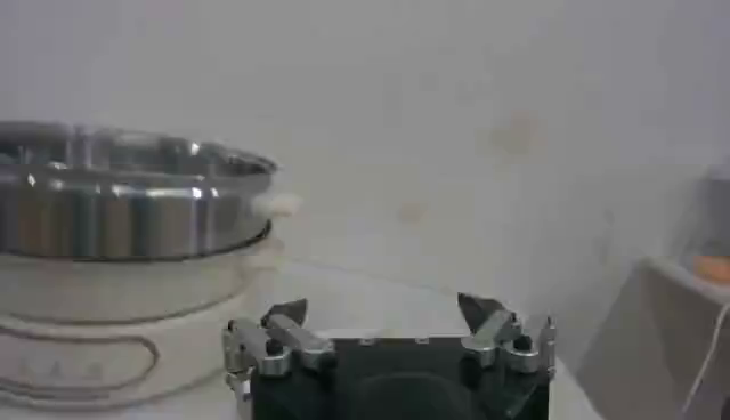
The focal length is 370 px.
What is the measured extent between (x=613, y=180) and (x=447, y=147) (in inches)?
10.98

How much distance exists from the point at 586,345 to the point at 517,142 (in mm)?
405

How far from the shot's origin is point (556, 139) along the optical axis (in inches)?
23.14

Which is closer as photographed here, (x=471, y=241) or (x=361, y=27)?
(x=361, y=27)

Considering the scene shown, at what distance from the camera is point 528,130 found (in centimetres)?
58.5

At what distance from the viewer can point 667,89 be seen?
0.57 metres

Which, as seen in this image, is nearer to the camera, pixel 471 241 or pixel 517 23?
pixel 517 23

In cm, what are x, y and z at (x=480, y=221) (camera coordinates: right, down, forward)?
(19.0, 1.1, 62.4)

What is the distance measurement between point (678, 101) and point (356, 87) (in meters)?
0.50

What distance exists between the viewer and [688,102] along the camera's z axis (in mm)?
571

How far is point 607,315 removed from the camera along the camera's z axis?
2.194ft

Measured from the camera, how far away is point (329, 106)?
580mm

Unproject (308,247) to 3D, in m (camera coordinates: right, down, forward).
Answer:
(-0.102, 0.054, 0.641)

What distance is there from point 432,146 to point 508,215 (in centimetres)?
17.2

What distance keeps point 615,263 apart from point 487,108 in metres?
0.35

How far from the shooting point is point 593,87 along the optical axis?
567 millimetres

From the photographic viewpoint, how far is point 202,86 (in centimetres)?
57.4

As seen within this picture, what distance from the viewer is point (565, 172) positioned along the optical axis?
60.1 centimetres

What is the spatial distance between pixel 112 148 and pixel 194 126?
0.18 meters

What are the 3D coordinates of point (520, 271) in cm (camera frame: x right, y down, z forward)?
(26.6, 9.7, 64.5)
